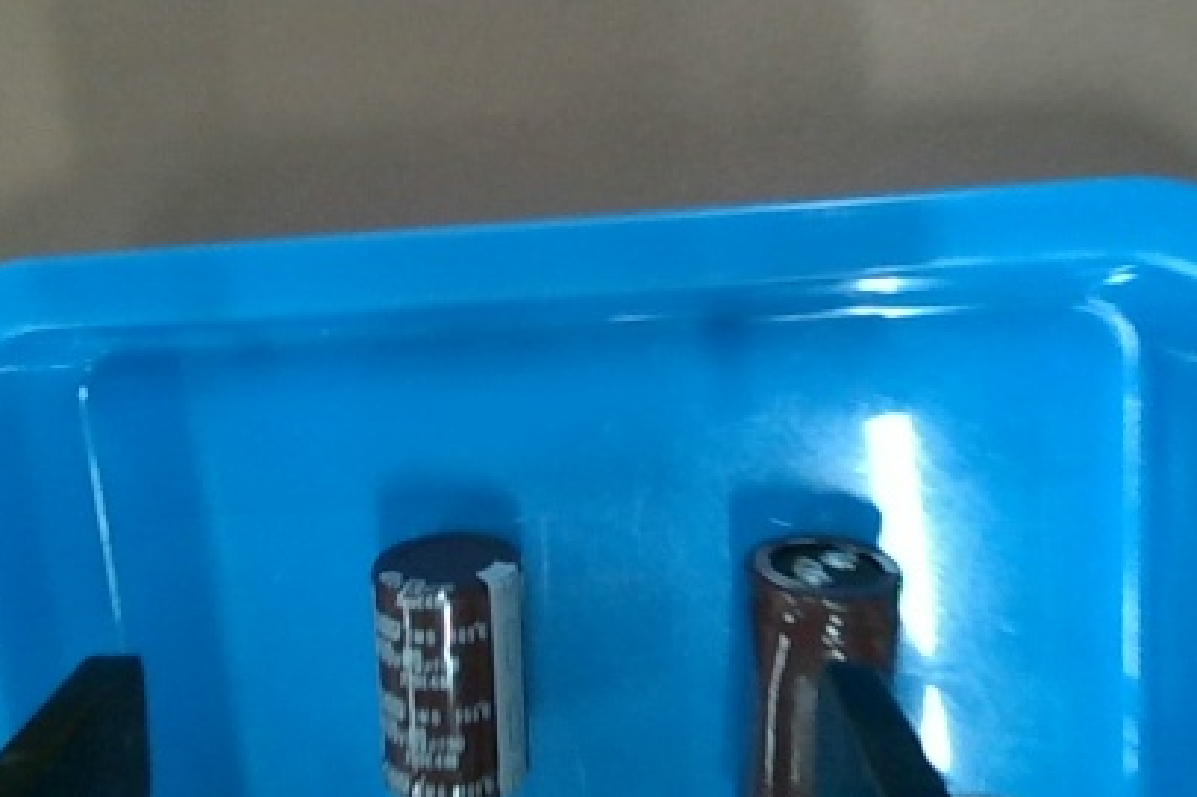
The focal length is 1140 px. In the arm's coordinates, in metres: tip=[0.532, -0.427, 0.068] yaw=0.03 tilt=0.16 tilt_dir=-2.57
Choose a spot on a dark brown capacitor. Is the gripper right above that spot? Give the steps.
Dark brown capacitor: at (448, 639)
Spot straight below the gripper: (551, 531)
Gap right in the picture ~ -0.016 m
Gap up in the picture ~ -0.013 m
Picture right, in the arm's axes = (cos(yaw), sin(yaw)) = (cos(0.03), sin(0.03)) = (1.000, 0.030)
Picture up, in the arm's axes = (-sin(yaw), cos(yaw)) = (-0.030, 1.000)
Move = gap right * picture right + gap up * picture up = -0.016 * (1.000, 0.030) + (-0.013) * (-0.030, 1.000) = (-0.016, -0.013) m
Target = tip + move = (0.532, -0.427) + (-0.016, -0.013) = (0.516, -0.440) m
Length of the move = sqrt((-0.016)**2 + (-0.013)**2) = 0.021 m
Lined up (within 0.02 m)? 0.021 >= 0.02, so no
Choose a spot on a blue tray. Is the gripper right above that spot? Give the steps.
Blue tray: at (1083, 389)
Spot straight below the gripper: (551, 531)
Gap right in the picture ~ 0.103 m
Gap up in the picture ~ 0.032 m
Picture right, in the arm's axes = (cos(yaw), sin(yaw)) = (cos(0.03), sin(0.03)) = (1.000, 0.030)
Picture up, in the arm's axes = (-sin(yaw), cos(yaw)) = (-0.030, 1.000)
Move = gap right * picture right + gap up * picture up = 0.103 * (1.000, 0.030) + 0.032 * (-0.030, 1.000) = (0.102, 0.035) m
Target = tip + move = (0.532, -0.427) + (0.102, 0.035) = (0.634, -0.392) m
Length of the move = sqrt(0.102**2 + 0.035**2) = 0.108 m
Lined up (within 0.02 m)? 0.108 >= 0.02, so no
